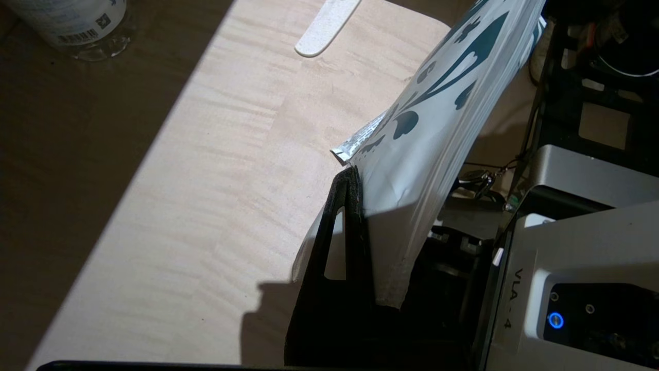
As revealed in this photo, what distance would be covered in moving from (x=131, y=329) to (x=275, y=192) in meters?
0.134

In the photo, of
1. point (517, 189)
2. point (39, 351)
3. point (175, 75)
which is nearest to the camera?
point (39, 351)

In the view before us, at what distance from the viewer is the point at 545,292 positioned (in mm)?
318

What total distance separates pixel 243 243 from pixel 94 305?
0.106 metres

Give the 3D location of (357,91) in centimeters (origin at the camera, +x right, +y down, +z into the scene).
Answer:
(2.3, -8.3, 27.9)

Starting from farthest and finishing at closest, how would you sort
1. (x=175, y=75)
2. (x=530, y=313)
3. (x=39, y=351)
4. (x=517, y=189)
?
(x=517, y=189) > (x=530, y=313) > (x=175, y=75) > (x=39, y=351)

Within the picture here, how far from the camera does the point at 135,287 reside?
0.753 feet

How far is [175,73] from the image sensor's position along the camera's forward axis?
0.271 meters

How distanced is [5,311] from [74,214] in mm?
73

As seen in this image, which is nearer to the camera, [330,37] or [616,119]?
[330,37]

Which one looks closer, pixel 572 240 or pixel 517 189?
pixel 572 240

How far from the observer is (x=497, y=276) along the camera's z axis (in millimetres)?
378

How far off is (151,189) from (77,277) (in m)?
0.076

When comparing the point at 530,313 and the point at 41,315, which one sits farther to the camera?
the point at 530,313

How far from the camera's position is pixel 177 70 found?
10.72 inches

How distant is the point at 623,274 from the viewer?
230mm

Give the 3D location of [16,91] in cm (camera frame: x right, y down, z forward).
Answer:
(-24.5, -7.8, 25.8)

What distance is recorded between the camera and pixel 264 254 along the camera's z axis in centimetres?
24.1

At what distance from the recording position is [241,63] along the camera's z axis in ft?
0.911

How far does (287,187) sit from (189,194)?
0.072 meters

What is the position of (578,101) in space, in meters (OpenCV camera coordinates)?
(0.304, -0.109, 0.406)

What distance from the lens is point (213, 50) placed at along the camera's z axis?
0.279 meters

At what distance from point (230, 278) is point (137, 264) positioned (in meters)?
0.066
